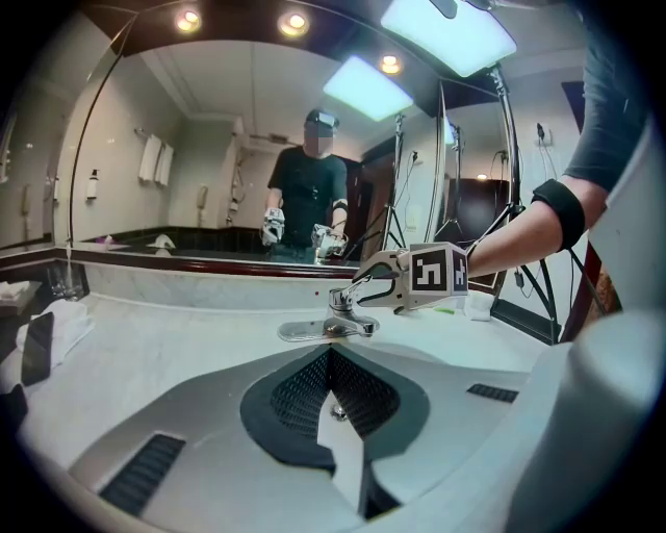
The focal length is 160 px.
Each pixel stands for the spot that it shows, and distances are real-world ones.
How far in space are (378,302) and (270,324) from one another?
0.252m

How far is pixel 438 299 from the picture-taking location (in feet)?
0.538

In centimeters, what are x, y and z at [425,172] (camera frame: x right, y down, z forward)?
(62.6, -60.8, 84.7)

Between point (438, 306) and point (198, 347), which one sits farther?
point (438, 306)

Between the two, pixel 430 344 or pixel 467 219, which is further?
pixel 467 219

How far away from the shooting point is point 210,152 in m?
1.146

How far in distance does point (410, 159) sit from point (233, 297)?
1.300 metres

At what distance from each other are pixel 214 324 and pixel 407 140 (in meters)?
1.470

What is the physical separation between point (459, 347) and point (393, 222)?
710 millimetres

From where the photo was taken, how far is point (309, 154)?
87.8 centimetres

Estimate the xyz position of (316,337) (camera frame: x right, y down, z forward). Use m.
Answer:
(-0.028, 0.162, 0.329)

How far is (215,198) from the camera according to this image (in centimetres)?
132.2

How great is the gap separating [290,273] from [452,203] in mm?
954

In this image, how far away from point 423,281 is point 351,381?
6.26 inches

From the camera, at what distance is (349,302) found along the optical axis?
0.339 metres

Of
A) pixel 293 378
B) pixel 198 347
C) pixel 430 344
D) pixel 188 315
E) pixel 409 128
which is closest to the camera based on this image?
pixel 293 378

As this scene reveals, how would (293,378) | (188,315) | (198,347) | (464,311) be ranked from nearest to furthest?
(293,378)
(198,347)
(188,315)
(464,311)

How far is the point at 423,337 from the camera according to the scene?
367mm

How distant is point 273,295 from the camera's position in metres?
0.388

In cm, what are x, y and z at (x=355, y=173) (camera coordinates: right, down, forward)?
(33.4, -118.3, 184.1)

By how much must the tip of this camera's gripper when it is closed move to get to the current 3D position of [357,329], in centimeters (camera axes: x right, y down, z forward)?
(4.3, 6.4, 16.2)

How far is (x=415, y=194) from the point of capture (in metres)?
0.923

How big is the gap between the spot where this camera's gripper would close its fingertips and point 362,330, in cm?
17.2

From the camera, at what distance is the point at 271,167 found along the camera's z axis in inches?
66.27

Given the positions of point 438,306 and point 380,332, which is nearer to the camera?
point 380,332

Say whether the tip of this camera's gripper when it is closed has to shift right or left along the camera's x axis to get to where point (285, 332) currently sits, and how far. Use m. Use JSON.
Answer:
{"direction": "left", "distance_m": 0.105}

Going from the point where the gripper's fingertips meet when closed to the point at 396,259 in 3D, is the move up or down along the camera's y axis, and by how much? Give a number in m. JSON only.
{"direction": "up", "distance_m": 0.062}
